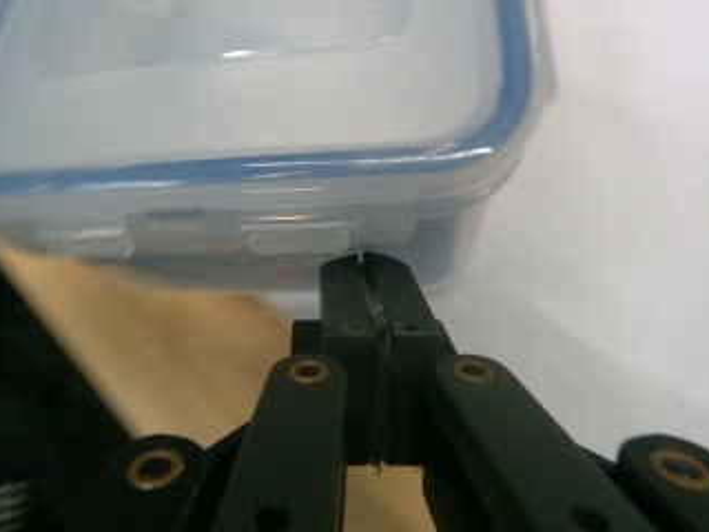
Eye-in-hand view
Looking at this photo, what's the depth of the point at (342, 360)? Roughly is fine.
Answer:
I'd say 8 centimeters.
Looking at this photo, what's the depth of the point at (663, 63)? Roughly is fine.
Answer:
I'd say 17 centimeters.
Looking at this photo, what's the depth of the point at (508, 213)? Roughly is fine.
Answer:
I'd say 16 centimeters.
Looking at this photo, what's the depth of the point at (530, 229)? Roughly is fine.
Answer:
I'd say 16 centimeters.
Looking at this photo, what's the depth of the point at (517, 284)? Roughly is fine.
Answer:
I'd say 15 centimeters.
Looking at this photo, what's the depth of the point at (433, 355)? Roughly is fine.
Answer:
I'd say 8 centimeters.
